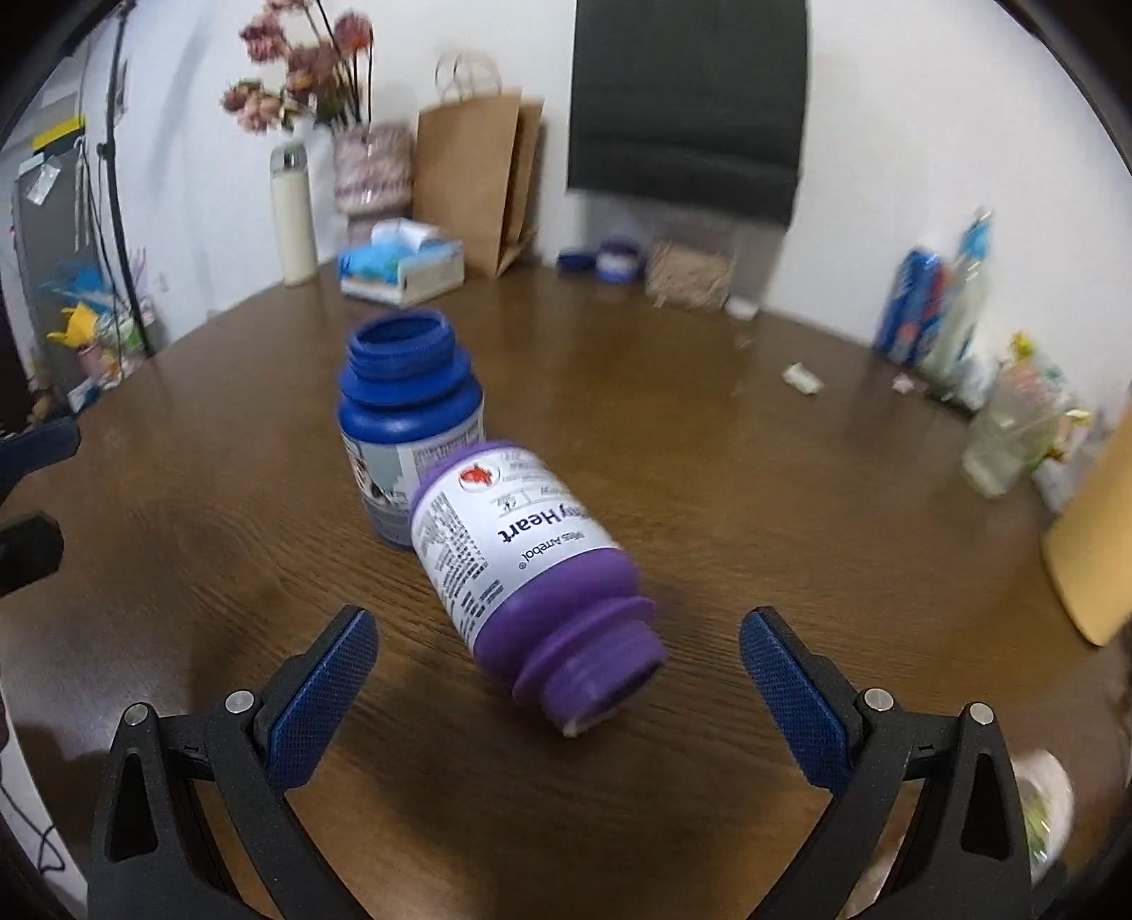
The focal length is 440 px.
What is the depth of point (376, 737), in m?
0.130
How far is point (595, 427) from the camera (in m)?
0.278
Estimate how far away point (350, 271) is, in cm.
44.2
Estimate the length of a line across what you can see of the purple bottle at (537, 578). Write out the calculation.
Actual size ≈ 5.6 cm
Edges: (467, 642), (598, 523)
Size in pixels = √((598 − 467)² + (642 − 523)²) = 177 px
